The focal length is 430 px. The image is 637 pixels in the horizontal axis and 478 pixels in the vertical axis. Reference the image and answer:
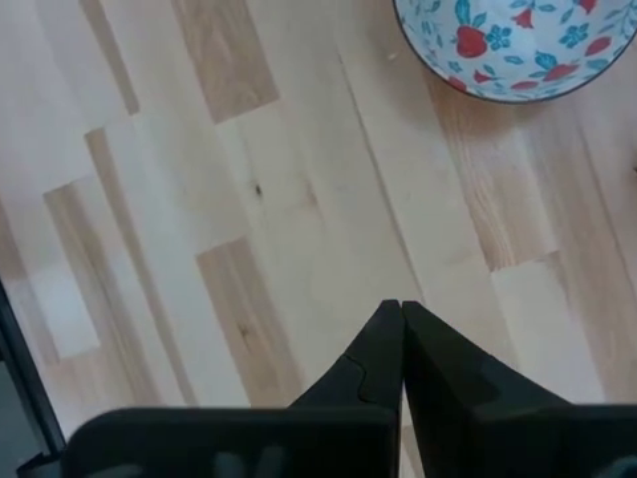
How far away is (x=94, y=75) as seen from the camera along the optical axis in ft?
0.975

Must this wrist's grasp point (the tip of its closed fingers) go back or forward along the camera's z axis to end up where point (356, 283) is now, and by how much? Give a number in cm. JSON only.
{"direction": "forward", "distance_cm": 16.8}

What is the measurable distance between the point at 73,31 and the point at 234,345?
23.1 cm

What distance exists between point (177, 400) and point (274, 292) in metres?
0.103

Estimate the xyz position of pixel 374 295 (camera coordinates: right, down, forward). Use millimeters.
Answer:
(36, 36, 274)

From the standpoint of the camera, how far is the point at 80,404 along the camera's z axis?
1.045ft

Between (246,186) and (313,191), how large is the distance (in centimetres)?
4.4

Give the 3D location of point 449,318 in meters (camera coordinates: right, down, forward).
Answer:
(0.083, 0.050, 0.266)

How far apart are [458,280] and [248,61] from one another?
0.191 m

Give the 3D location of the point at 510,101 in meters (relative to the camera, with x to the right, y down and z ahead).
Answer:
(0.097, -0.070, 0.211)

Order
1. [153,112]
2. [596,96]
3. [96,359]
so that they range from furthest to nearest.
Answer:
[96,359] > [153,112] > [596,96]

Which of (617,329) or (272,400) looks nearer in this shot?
(617,329)

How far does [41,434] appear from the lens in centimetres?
32.6

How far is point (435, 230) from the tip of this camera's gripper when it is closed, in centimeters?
16.7

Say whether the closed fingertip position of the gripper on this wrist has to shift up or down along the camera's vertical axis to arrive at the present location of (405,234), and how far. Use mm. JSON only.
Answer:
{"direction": "up", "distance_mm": 23}

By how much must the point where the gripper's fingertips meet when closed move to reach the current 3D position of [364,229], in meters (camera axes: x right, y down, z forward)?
(0.008, -0.026, 0.165)

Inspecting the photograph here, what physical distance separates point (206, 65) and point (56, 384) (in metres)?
0.244

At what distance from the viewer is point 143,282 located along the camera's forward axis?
0.302 m

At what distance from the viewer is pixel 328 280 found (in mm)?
279

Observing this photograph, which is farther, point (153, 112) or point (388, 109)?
point (153, 112)

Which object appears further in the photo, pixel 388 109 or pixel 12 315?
pixel 12 315

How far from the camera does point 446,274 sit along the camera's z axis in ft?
0.867

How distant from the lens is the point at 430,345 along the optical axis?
77 millimetres

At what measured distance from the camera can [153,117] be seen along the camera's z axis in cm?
29.2

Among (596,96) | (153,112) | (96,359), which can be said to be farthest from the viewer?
(96,359)

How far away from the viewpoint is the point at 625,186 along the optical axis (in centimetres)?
24.0

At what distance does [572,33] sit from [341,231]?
0.174 meters
